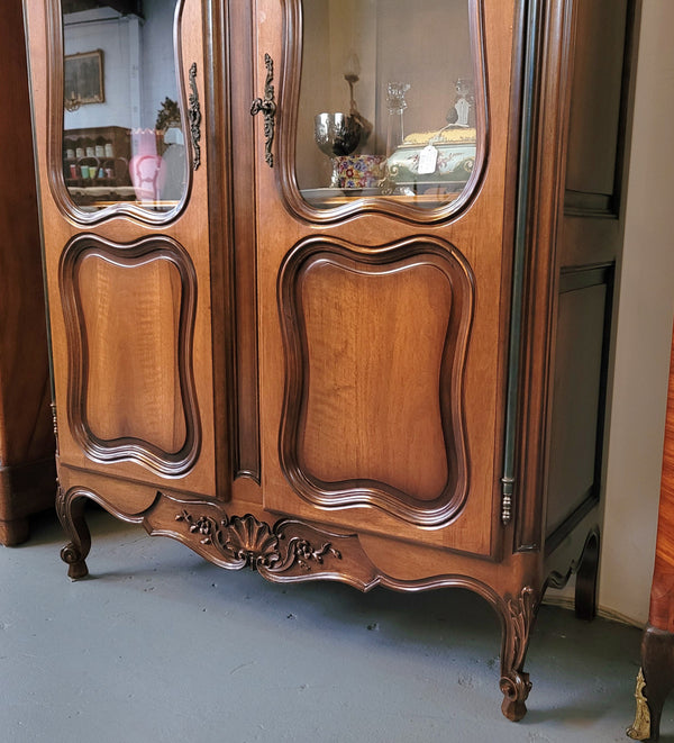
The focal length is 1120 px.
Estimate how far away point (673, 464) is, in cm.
196.8
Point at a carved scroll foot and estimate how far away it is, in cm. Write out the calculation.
Position in the image: (517, 651)
Endpoints: (511, 719), (522, 588)
Size in pixels = sqrt((522 - 511)^2 + (719 - 588)^2) = 131 px
Actual size ≈ 24.9 cm
Depth = focal length * actual size / size in pixels = 1120 * 24.9 / 131 = 212.9 cm
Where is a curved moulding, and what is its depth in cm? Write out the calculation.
Position in the image: (375, 375)
Endpoints: (369, 250), (384, 510)
Size in pixels = sqrt((384 - 369)^2 + (510 - 250)^2) = 260 px
Actual size ≈ 50.2 cm
Depth = focal length * actual size / size in pixels = 1120 * 50.2 / 260 = 216.2 cm
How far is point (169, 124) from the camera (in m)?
2.329
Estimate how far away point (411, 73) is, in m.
2.150
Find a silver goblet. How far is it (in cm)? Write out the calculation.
Position in the image: (336, 137)
Endpoints: (335, 188), (337, 114)
Size in pixels = sqrt((337 - 335)^2 + (188 - 114)^2) = 74 px
Actual size ≈ 14.5 cm
Depth = focal length * actual size / size in pixels = 1120 * 14.5 / 74 = 219.5 cm
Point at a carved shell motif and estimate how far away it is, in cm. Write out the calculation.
Position in the image: (256, 543)
Endpoints: (175, 519), (339, 559)
Size in pixels = sqrt((339 - 175)^2 + (559 - 519)^2) = 169 px
Actual size ≈ 35.7 cm
Depth = focal length * actual size / size in pixels = 1120 * 35.7 / 169 = 236.6 cm
